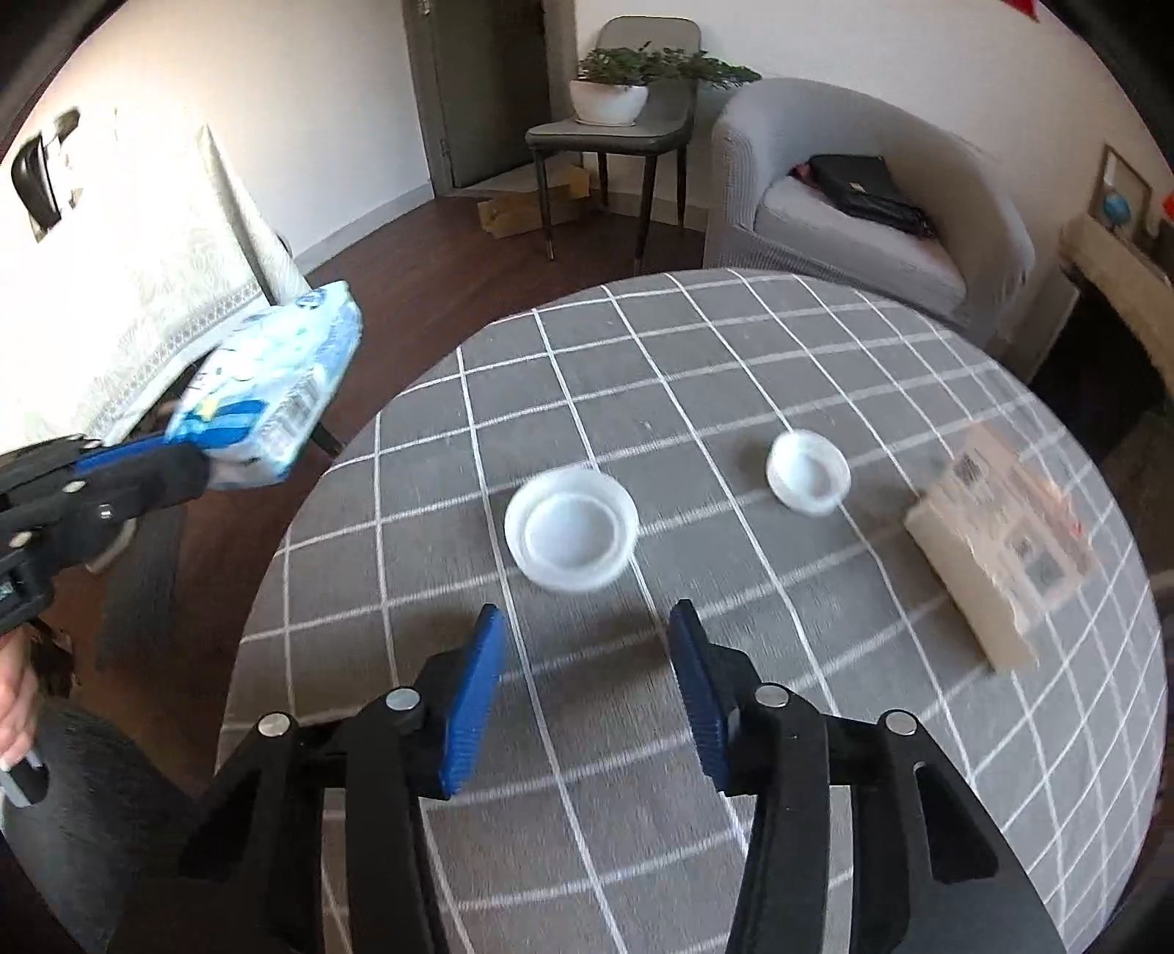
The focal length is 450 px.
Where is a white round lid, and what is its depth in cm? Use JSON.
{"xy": [571, 530], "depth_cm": 14.2}
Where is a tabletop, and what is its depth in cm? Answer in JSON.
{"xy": [649, 777], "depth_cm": 10.3}
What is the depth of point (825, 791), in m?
0.051
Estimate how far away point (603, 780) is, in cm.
10.3
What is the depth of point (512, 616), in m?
0.131
